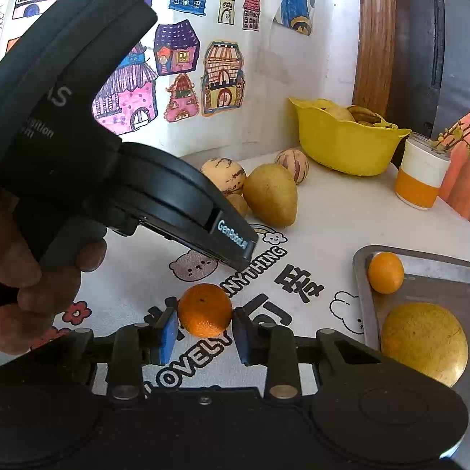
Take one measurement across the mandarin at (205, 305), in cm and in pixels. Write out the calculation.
Physical span ≈ 2.7 cm
Edges: (205, 283), (205, 338)
Span in the image = 338 - 283 = 55 px
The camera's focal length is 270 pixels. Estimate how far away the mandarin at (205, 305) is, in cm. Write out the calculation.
Depth = focal length × physical span / span in the image = 270 × 2.7 / 55 = 13.3 cm
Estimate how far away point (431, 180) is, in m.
0.283
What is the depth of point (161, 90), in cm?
25.0
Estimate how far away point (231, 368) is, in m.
0.147
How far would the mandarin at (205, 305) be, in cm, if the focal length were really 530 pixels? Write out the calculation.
Depth = focal length × physical span / span in the image = 530 × 2.7 / 55 = 26.0 cm
